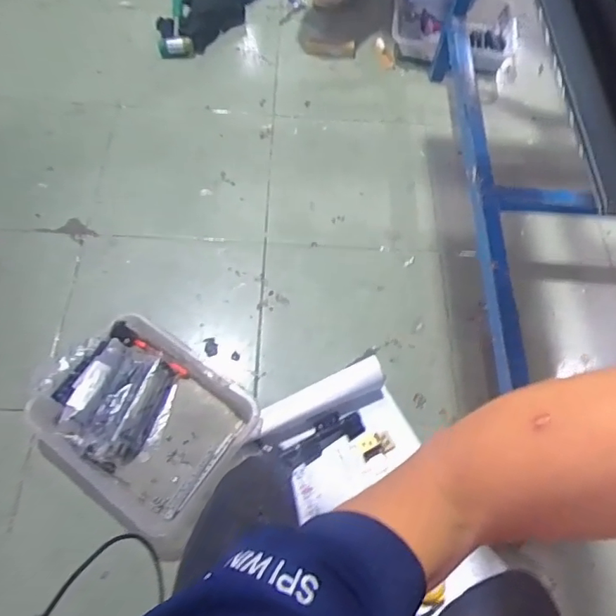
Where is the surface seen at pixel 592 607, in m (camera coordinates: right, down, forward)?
(0.458, 0.483, 0.837)

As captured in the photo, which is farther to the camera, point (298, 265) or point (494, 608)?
point (298, 265)

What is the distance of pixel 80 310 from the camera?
33.23 inches

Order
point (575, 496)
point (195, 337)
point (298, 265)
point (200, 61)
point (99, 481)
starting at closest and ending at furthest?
point (575, 496) → point (99, 481) → point (195, 337) → point (298, 265) → point (200, 61)

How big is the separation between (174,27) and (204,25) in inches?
3.19

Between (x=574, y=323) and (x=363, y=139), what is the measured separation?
25.57 inches

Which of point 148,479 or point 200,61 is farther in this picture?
point 200,61

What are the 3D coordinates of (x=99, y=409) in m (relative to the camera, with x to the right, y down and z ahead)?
(-0.325, 0.158, 0.811)

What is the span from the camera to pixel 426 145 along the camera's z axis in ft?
4.27

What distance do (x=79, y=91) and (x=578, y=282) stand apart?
1150mm

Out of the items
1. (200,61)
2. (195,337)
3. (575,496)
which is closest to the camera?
(575,496)

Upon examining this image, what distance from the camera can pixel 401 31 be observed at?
55.82 inches

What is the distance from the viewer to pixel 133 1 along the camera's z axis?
4.176 feet

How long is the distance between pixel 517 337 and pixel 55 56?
106.8cm

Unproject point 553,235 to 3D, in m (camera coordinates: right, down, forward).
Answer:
(0.572, -0.170, 1.213)

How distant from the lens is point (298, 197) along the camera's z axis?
118.7 centimetres

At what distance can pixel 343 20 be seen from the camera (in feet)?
4.61

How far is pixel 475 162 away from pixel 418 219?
206 millimetres

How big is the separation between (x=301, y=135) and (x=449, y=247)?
451 millimetres

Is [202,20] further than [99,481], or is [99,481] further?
[202,20]

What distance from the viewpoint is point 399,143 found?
4.265 feet

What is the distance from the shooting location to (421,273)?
3.722 feet

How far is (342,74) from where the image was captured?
4.493 ft
